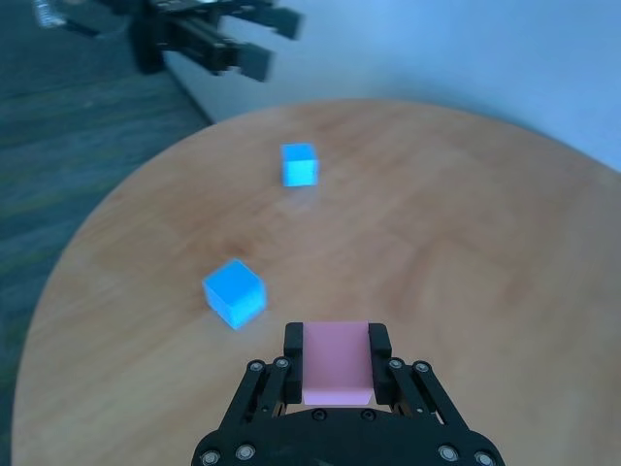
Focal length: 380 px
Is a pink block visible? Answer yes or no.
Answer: Yes.
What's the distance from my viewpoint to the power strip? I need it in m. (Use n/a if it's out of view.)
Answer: n/a
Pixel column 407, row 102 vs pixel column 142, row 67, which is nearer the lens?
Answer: Pixel column 407, row 102.
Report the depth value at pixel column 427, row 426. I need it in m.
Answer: 0.101 m.
